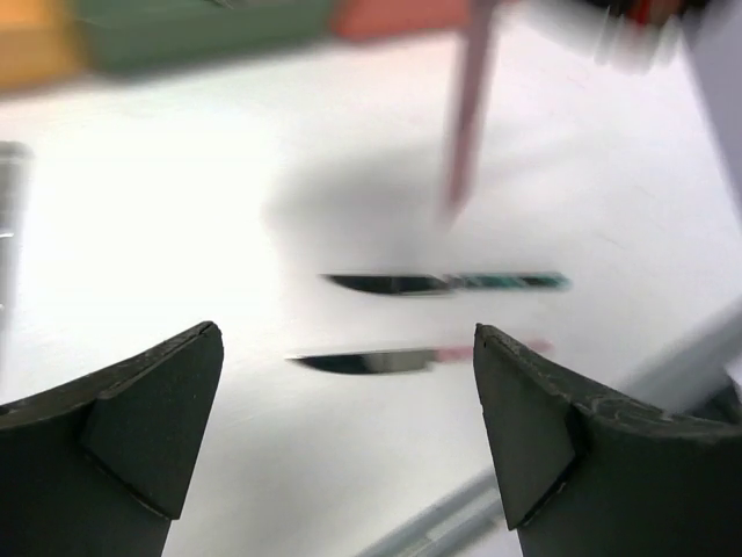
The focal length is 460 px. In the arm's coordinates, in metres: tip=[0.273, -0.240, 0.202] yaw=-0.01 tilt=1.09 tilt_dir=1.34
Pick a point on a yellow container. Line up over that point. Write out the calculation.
Yellow container: pixel (39, 52)
Where the gripper would land: (256, 345)
Gap right in the image: about -0.138 m
Gap up in the image: about 0.167 m
Image right, in the arm's axes = (cos(yaw), sin(yaw)) = (cos(-0.01), sin(-0.01)) = (1.000, -0.010)
Image up, in the arm's axes = (-sin(yaw), cos(yaw)) = (0.010, 1.000)
Move = gap right * image right + gap up * image up = -0.138 * (1.000, -0.010) + 0.167 * (0.010, 1.000) = (-0.136, 0.168) m
Goal = tip + move = (0.273, -0.240) + (-0.136, 0.168) = (0.137, -0.072) m
Length of the move = sqrt((-0.136)^2 + 0.168^2) = 0.216 m
Lined up already (within 0.02 m)? 0.216 >= 0.02, so no
